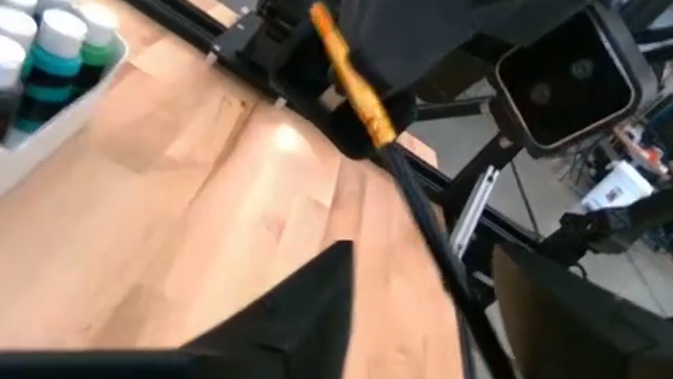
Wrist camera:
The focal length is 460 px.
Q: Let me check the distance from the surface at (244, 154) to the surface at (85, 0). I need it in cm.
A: Roughly 26.2 centimeters.
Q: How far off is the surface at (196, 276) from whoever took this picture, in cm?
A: 38.7 centimeters, roughly.
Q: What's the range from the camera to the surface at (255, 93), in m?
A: The depth is 0.642 meters.
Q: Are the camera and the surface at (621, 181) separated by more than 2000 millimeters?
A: yes
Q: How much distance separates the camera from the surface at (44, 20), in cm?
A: Its depth is about 33.7 centimeters.
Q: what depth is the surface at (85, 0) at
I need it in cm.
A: Roughly 56.1 centimeters.
